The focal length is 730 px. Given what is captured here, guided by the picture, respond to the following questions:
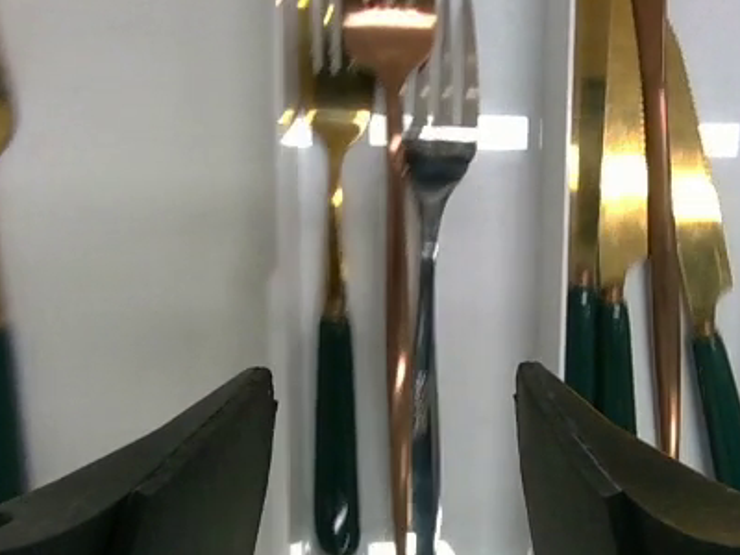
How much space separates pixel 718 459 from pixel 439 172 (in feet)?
0.43

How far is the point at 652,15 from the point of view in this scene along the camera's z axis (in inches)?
8.66

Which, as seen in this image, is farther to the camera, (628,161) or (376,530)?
(376,530)

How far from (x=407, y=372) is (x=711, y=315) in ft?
0.33

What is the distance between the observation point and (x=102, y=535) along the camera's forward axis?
0.07m

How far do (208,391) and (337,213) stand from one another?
7.4cm

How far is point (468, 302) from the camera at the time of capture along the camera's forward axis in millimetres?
237

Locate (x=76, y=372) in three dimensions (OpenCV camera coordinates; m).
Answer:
(-0.097, 0.032, 0.248)

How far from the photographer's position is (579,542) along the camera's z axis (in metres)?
0.09

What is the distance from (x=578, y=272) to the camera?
9.13 inches

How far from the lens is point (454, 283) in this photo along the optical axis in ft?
0.78

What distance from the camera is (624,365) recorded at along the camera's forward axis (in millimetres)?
232

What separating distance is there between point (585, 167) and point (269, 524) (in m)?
0.16

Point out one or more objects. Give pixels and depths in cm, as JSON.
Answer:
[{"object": "stowed forks", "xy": [389, 23], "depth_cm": 22.1}]

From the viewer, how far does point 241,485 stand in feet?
0.40

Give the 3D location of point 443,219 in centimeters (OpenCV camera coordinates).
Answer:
(2.4, -1.9, 23.4)

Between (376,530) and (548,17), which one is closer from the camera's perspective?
(548,17)
